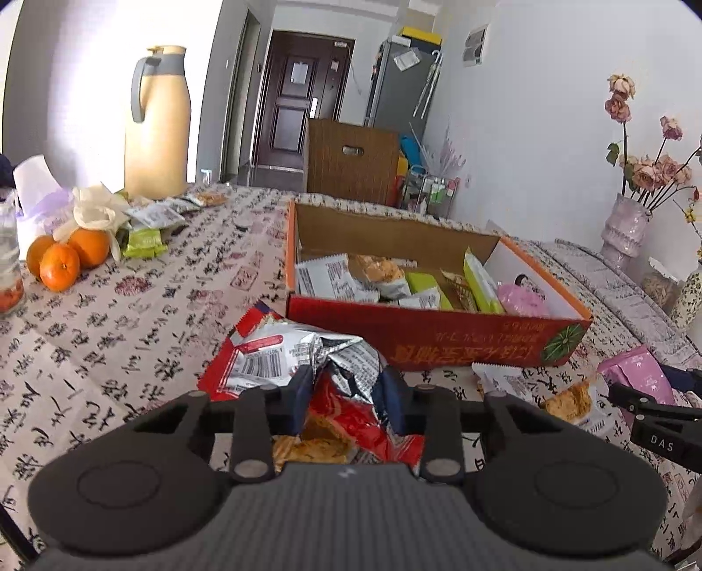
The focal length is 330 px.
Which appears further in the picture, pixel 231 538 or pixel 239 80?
pixel 239 80

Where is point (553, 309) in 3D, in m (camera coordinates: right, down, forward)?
(0.260, 0.021, 0.358)

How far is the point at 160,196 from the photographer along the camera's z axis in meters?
0.541

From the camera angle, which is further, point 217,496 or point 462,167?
point 462,167

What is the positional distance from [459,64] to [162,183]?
260.7cm

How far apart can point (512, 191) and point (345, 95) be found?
362.0 centimetres

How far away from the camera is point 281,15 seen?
10.933 ft

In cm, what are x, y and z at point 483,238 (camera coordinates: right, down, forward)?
(21.1, -8.5, 47.9)

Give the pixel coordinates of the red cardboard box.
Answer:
(421, 338)

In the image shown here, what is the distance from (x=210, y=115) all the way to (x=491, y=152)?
2.358 metres

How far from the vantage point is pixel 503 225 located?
155.2cm

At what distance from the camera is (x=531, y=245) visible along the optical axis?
79.0 centimetres

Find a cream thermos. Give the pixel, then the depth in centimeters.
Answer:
[155, 123], 46.8 centimeters

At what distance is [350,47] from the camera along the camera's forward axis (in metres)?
3.745

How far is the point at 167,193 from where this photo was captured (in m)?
0.548

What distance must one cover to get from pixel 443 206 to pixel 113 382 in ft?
7.534

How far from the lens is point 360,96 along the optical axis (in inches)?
162.12

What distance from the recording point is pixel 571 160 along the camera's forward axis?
1032 millimetres

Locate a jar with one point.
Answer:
[8, 263]

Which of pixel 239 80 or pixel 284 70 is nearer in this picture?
pixel 239 80
